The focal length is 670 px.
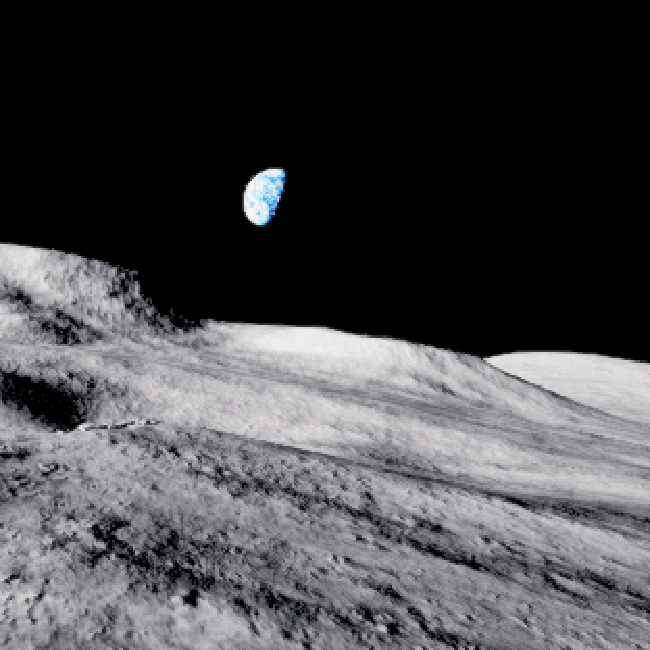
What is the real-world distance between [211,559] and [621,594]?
17.2m

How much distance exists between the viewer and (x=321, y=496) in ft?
126

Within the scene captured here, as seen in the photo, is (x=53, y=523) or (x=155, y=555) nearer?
(x=155, y=555)

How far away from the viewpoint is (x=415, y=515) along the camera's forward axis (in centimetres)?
3779

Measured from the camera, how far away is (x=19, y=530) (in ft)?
72.7

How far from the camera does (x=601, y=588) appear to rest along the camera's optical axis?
28.6m

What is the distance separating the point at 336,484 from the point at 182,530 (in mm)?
18540

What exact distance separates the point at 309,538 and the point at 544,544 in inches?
564

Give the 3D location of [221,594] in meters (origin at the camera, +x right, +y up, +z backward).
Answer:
(-3.05, -8.04, -18.46)

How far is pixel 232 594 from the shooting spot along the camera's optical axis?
18622mm

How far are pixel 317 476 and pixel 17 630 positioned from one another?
3267cm

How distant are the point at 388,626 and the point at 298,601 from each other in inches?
106

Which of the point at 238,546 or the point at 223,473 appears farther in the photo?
the point at 223,473

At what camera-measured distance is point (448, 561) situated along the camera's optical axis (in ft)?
94.0

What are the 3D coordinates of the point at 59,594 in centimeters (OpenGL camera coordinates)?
(-704, -723, -1600)

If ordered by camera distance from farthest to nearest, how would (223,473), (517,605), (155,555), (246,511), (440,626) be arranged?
(223,473), (246,511), (517,605), (155,555), (440,626)

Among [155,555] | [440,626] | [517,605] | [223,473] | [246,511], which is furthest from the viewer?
[223,473]

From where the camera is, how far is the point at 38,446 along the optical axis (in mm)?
38758

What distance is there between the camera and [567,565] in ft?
105

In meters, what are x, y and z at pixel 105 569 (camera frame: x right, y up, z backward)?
(-6.77, -7.62, -18.88)

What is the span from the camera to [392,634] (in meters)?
17.7

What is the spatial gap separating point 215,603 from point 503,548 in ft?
64.6

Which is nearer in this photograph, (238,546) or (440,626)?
(440,626)
